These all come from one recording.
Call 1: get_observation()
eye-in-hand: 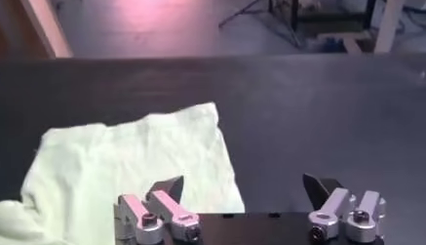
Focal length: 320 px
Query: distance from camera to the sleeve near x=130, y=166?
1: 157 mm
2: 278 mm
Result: 2
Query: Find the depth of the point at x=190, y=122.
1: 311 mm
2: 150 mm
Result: 1
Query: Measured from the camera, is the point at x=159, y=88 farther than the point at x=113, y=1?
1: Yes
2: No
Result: 2
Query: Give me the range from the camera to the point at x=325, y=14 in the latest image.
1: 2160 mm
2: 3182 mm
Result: 1
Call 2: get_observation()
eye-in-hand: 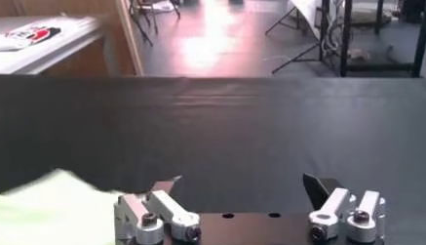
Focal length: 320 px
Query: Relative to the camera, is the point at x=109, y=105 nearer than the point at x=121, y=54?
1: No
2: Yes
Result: 2
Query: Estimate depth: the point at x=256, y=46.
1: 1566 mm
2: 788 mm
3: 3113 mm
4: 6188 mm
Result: 3
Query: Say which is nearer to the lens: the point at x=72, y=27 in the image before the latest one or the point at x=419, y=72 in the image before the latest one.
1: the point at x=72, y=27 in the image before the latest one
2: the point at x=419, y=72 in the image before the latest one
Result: 2
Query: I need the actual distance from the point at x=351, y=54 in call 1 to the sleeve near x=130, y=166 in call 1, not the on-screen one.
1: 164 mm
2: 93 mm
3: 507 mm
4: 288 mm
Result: 4
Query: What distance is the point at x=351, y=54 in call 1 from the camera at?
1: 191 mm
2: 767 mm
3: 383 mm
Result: 3
